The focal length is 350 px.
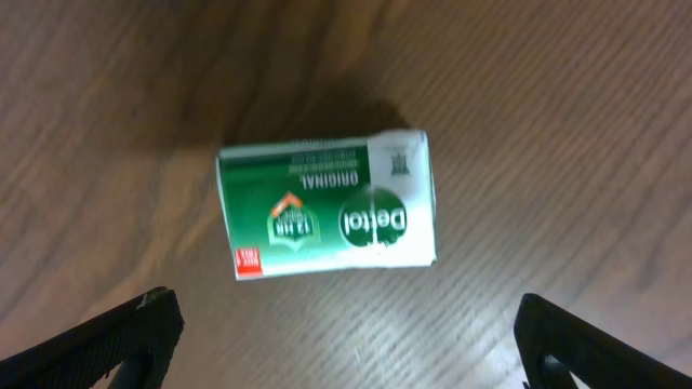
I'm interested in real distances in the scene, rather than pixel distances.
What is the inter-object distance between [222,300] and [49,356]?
0.121 meters

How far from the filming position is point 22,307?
0.600 ft

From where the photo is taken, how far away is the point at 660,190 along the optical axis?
6.60 inches

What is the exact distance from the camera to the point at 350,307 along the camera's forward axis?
0.587ft

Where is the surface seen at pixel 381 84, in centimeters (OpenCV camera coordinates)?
(1.8, -5.0, 16.4)

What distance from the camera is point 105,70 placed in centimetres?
16.6

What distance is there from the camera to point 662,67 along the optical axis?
0.160m

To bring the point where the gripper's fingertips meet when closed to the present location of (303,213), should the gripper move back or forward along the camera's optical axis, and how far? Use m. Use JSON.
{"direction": "forward", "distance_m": 0.048}

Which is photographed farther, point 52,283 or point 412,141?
point 52,283

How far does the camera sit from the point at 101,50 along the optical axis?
0.164 metres

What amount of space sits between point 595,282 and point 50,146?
27.9cm

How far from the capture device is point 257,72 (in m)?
0.164

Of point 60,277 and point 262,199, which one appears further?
point 60,277

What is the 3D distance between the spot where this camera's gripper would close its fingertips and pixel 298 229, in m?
0.056

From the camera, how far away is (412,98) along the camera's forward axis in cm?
16.4

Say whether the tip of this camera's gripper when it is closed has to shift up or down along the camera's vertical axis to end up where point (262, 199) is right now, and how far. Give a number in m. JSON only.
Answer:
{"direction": "up", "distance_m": 0.032}

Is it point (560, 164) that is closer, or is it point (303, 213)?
point (303, 213)

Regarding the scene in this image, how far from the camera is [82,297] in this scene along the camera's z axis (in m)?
0.181

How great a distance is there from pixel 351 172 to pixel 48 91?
0.504 feet

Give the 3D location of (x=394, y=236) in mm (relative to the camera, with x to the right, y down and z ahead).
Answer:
(21, 18, 144)

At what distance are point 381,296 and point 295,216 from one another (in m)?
0.067

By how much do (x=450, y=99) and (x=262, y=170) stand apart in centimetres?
9.2

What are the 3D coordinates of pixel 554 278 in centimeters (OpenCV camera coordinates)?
(10.6, 4.3, 17.4)

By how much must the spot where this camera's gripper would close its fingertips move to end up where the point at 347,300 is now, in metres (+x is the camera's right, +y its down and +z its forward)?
(0.003, 0.020, 0.084)

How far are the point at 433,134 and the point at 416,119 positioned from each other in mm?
11
